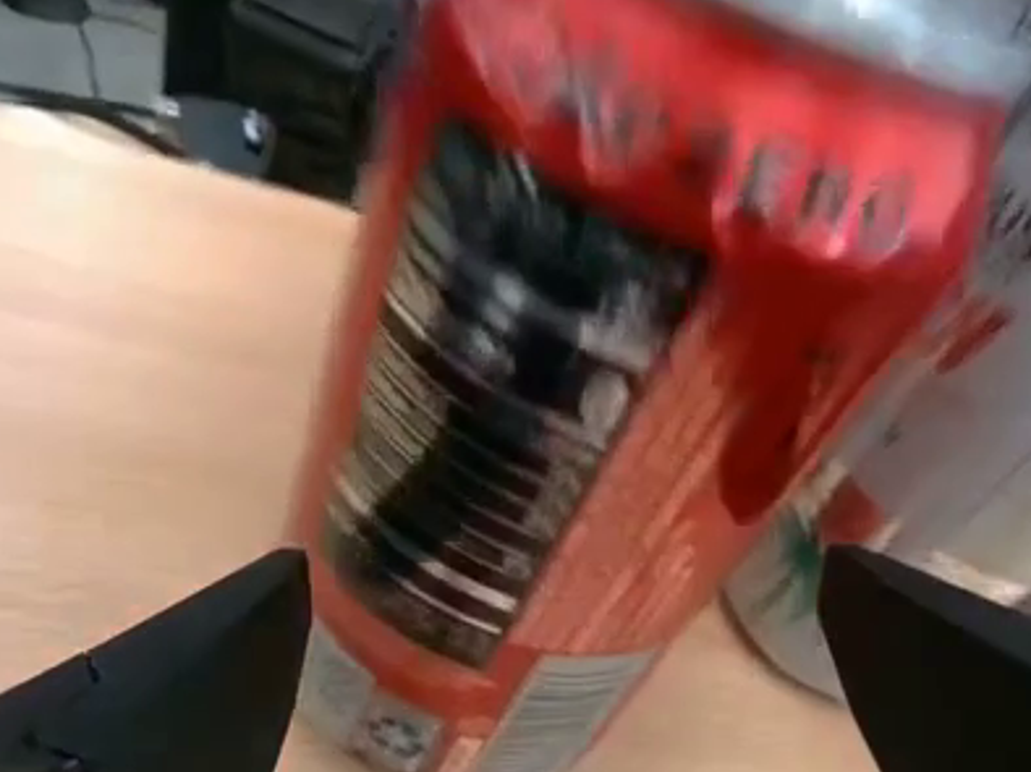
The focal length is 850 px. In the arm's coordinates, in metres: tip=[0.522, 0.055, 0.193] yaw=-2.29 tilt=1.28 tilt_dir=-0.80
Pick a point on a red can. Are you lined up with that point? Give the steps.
Red can: pixel (673, 221)
Where the gripper would land, going straight down: (580, 573)
Offset right in the picture ≈ -0.008 m (measured parallel to the ground, though from here the point appears right of the landing spot)
Offset up in the picture ≈ -0.002 m
Picture right, in the arm's axes = (cos(yaw), sin(yaw)) = (cos(-2.29), sin(-2.29)) = (-0.659, -0.752)
Picture up, in the arm's axes = (-sin(yaw), cos(yaw)) = (0.752, -0.659)
Move = offset right × picture right + offset up × picture up = -0.008 × (-0.659, -0.752) + (-0.002) × (0.752, -0.659) = (0.004, 0.007) m
Target = tip + move = (0.522, 0.055) + (0.004, 0.007) = (0.526, 0.062) m
Length of the move = √(0.004² + 0.007²) = 0.008 m
Lined up (within 0.02 m)? 0.008 < 0.02, so yes
